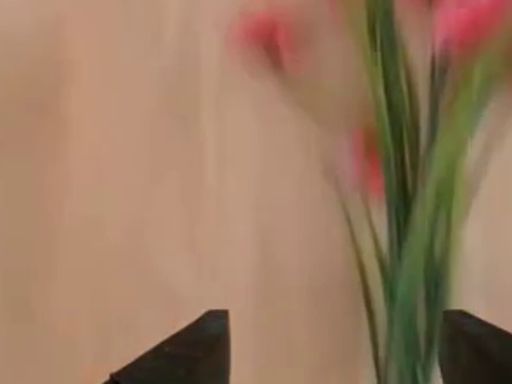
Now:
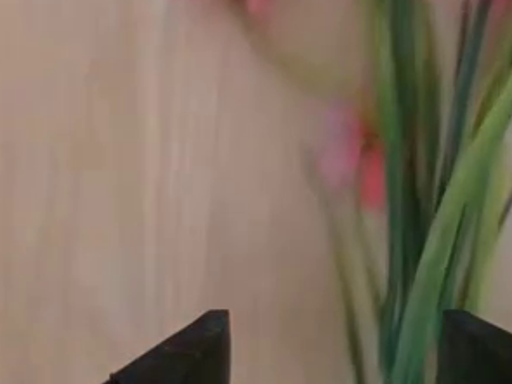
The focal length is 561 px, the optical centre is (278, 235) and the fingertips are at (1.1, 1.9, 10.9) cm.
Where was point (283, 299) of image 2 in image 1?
[314, 281]
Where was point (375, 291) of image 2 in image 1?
[381, 266]
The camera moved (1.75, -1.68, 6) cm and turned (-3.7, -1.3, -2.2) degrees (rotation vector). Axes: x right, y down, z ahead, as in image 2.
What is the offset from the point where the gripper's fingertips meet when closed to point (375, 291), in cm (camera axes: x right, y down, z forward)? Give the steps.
Match in image 1: (381, 266)
Lens distortion: small
With the camera's turn undone = (381, 266) rotated by (3.7, 1.3, 2.2) degrees = (393, 234)
Disparity in y = 234 - 291 = -57 px
Pixels from centre = 234 - 235 = -1 px
Depth = (focal length × move down - pixels from centre × move ahead) / disparity = (561 × (-1.68) - (-1) × 6) / (-57) = (-942.48 - (-6)) / (-57) = -936.48 / (-57) = 16.4 cm
Right of the camera = (x - centre x) × depth / focal length = (375 - 278) × 16.4 / 561 = 2.8 cm
Down from the camera = (y - centre y) × depth / focal length = (291 - 235) × 16.4 / 561 = 1.6 cm
From the fingertips = (right, down, depth) - fingertips = (2.8, 1.6, 16.4) - (1.1, 1.9, 10.9) = (1.7, -0.3, 5.5) cm
Between the fingers? no
